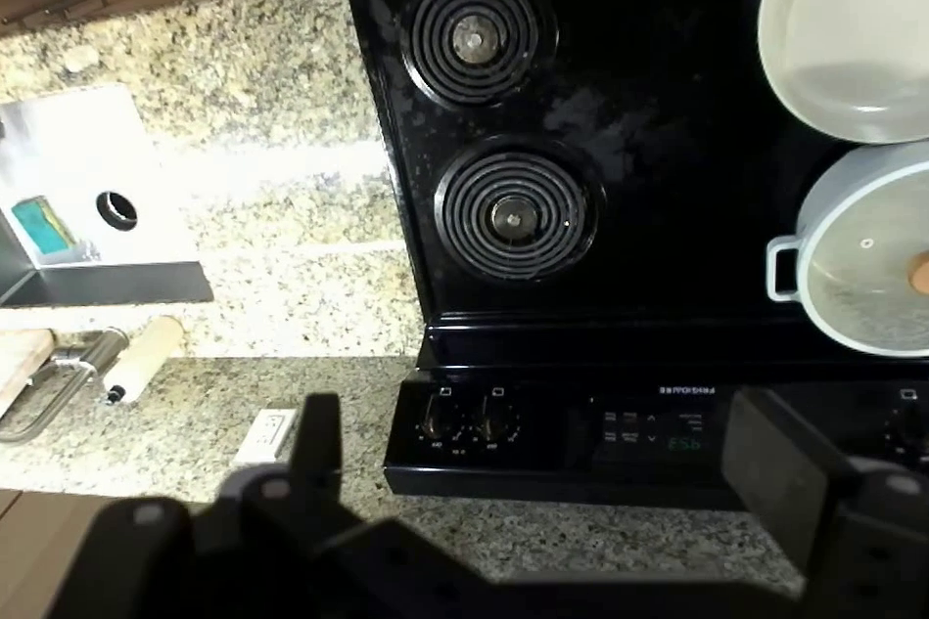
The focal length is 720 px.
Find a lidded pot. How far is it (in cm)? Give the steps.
Pixel: (869, 274)
Endpoints: (895, 145), (895, 357)
Apparent span = 357 - 145 = 212 px
Actual span: about 23.9 cm
Depth = focal length * actual span / apparent span = 720 * 23.9 / 212 = 81.2 cm
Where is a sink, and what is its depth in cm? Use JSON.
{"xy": [106, 287], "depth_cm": 141.3}
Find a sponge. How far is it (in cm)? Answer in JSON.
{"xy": [39, 225], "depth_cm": 144.6}
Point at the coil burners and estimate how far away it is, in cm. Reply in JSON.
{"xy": [513, 214], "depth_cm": 96.8}
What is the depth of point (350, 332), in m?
1.24
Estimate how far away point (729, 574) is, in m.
0.82
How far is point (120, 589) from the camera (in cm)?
9.1
